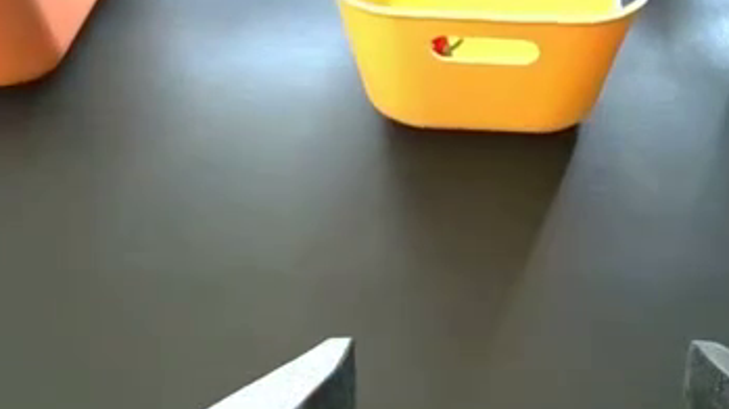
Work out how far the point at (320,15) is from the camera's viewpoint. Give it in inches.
16.6 in

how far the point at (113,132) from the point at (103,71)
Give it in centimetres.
5.2 cm

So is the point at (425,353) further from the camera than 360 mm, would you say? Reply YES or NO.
NO

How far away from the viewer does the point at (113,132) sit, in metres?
0.368 m

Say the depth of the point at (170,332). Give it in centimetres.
28.4 cm

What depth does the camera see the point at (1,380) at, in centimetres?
27.7 cm

